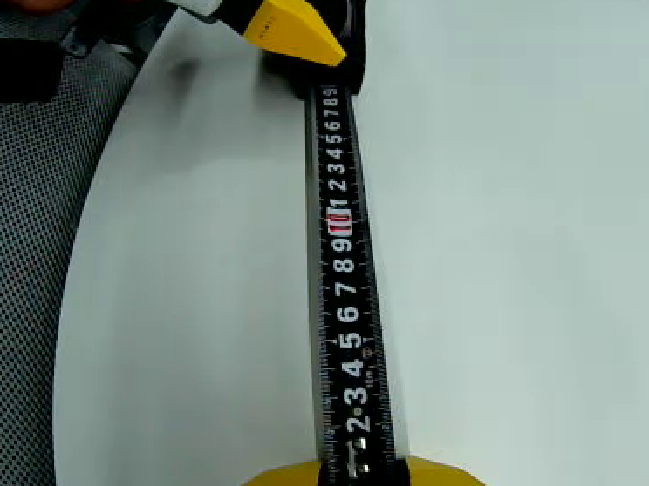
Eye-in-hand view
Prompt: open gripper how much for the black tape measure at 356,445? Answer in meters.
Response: 0.021 m.

